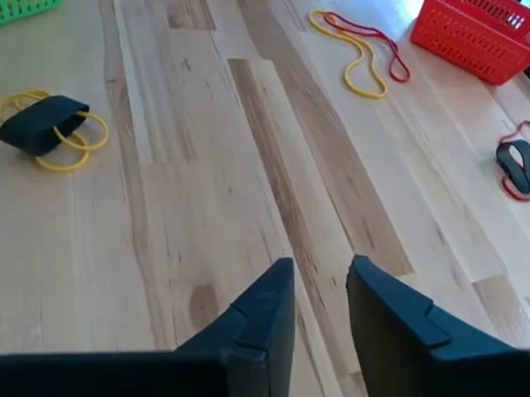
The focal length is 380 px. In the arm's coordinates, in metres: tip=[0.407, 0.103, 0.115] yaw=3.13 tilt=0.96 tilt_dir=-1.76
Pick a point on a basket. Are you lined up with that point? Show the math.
Basket: pixel (485, 34)
Where the gripper would land if it went straight down: (254, 359)
Error right in the picture ≈ 0.229 m
Error up in the picture ≈ 0.341 m
Picture right, in the arm's axes = (cos(yaw), sin(yaw)) = (cos(3.13), sin(3.13)) = (-1.000, 0.012)
Picture up, in the arm's axes = (-sin(yaw), cos(yaw)) = (-0.012, -1.000)
Move = error right × picture right + error up × picture up = 0.229 × (-1.000, 0.012) + 0.341 × (-0.012, -1.000) = (-0.233, -0.338) m
Goal = tip + move = (0.407, 0.103) + (-0.233, -0.338) = (0.174, -0.235) m
Distance to move = √((-0.233)² + (-0.338)²) = 0.411 m
Lined up (within 0.02 m)? 0.411 ≥ 0.02, so no
